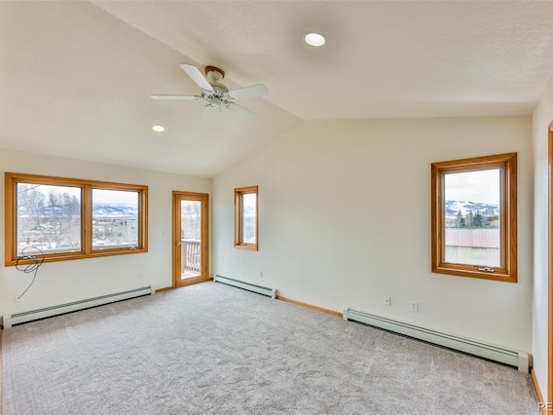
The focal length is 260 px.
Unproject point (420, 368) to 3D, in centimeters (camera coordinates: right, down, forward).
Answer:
(144, 161, 253)

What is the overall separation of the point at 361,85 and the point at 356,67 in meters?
0.38

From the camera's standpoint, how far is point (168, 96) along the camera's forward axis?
8.18ft

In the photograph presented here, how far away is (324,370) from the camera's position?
8.36 feet

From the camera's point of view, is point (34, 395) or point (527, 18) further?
point (34, 395)

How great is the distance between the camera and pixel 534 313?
2345mm

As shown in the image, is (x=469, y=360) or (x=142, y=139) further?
(x=142, y=139)

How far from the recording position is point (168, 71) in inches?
109

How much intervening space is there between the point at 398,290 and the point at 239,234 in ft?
11.2

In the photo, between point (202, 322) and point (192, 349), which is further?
point (202, 322)

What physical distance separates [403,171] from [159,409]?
3.49 m

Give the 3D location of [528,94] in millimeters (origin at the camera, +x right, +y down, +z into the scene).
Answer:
(2093, -935, 2062)

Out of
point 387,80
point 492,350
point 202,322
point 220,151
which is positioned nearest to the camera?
point 387,80

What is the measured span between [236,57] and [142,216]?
13.1 ft

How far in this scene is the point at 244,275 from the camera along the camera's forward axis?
540 cm

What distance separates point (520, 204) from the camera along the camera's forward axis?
2492mm

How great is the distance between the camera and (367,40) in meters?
1.66

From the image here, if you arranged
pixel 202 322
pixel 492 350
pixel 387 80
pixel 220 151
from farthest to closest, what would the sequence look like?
pixel 220 151 → pixel 202 322 → pixel 492 350 → pixel 387 80

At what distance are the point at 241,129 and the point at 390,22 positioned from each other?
3026 mm

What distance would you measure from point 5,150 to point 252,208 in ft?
12.3

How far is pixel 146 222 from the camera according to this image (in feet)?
17.1

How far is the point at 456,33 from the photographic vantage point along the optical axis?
1.44 metres

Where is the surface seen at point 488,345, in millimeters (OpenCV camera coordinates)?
(2234, 1450, 2636)
